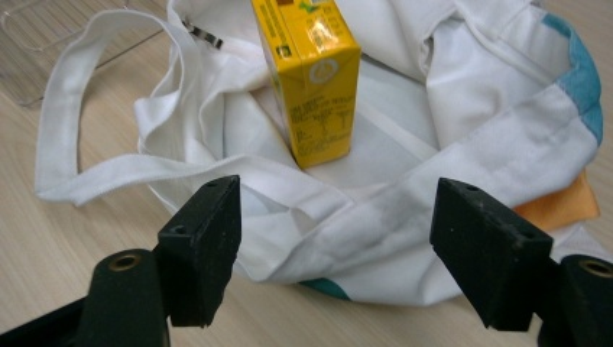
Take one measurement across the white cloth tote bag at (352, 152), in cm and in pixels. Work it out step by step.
Physical size ≈ 33.8 cm
Opposite edges: (38, 152), (594, 152)
Apparent size = 594 - 38 = 556 px
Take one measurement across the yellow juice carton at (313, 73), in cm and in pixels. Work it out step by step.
Physical size ≈ 4.2 cm
Opposite edges: (275, 85), (358, 61)
Apparent size = √((358 - 275)² + (85 - 61)²) = 86 px
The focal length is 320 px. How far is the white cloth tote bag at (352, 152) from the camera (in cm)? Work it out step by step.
Depth = focal length · physical size / apparent size = 320 · 33.8 / 556 = 19.5 cm
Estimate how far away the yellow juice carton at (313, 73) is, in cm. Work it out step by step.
Depth = focal length · physical size / apparent size = 320 · 4.2 / 86 = 15.6 cm
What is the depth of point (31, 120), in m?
0.251
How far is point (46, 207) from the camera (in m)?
0.219
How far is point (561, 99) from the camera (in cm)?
14.3
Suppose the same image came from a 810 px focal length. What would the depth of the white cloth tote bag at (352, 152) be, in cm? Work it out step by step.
Depth = focal length · physical size / apparent size = 810 · 33.8 / 556 = 49.2 cm
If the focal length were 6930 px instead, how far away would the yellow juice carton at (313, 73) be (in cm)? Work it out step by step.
Depth = focal length · physical size / apparent size = 6930 · 4.2 / 86 = 338.4 cm
